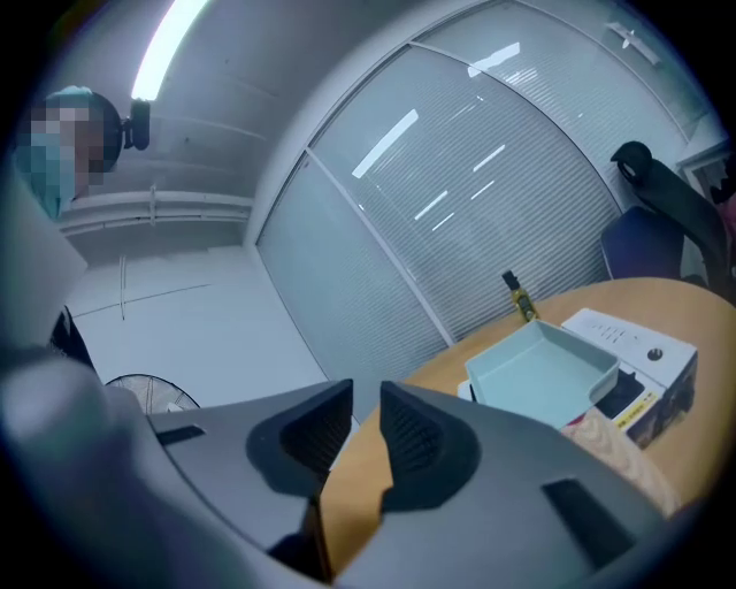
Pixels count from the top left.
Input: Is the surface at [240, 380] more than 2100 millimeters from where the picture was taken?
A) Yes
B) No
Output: B
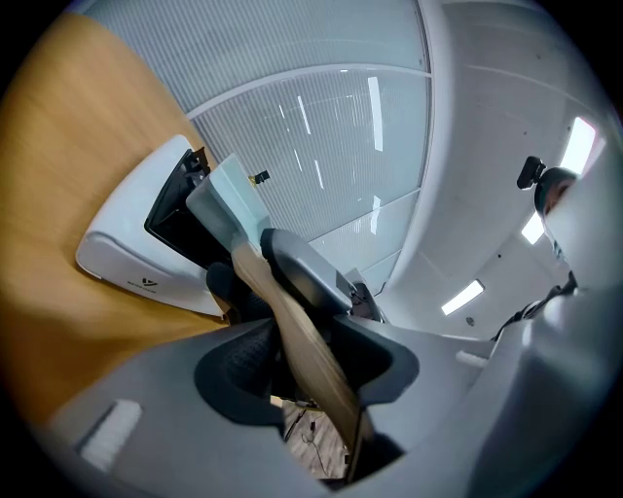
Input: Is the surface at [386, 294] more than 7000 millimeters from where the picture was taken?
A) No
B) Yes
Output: A
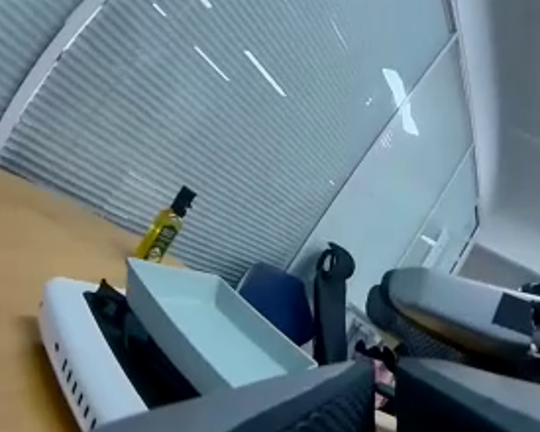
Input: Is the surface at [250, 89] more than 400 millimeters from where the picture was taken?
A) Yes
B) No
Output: A
